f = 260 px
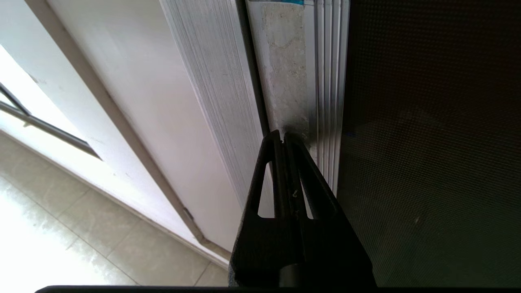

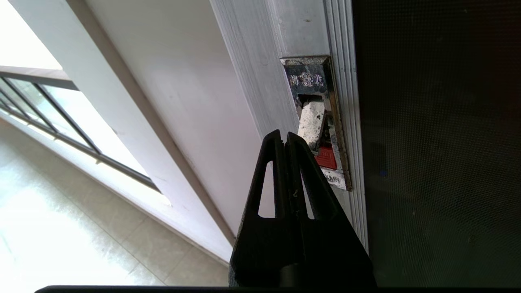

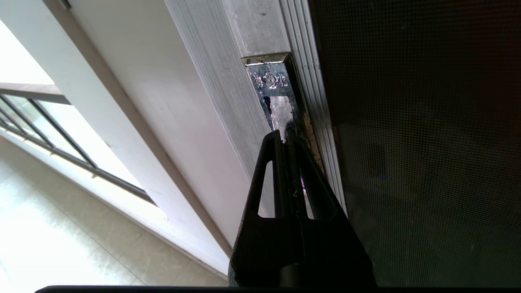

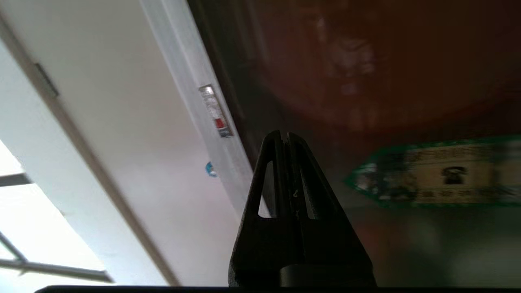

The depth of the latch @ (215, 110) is 1.3 ft.
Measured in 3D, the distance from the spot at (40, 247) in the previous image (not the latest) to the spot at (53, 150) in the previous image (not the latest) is 3.1 ft.
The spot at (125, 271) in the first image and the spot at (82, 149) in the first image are 2.3 ft apart.
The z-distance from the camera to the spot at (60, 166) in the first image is 7.2 ft.
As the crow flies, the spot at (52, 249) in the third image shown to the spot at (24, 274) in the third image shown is 0.8 ft.
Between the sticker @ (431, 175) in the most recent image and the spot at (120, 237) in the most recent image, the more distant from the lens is the spot at (120, 237) in the most recent image.
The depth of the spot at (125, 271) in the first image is 4.9 ft.
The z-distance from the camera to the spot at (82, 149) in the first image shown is 4.6 ft.
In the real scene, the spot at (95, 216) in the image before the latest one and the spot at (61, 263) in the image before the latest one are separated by 1.5 ft, point to point.
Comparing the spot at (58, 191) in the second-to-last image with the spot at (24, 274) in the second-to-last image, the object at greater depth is the spot at (58, 191) in the second-to-last image.
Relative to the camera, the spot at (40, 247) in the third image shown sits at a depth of 8.0 ft.
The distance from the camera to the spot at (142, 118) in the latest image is 2.6 ft.
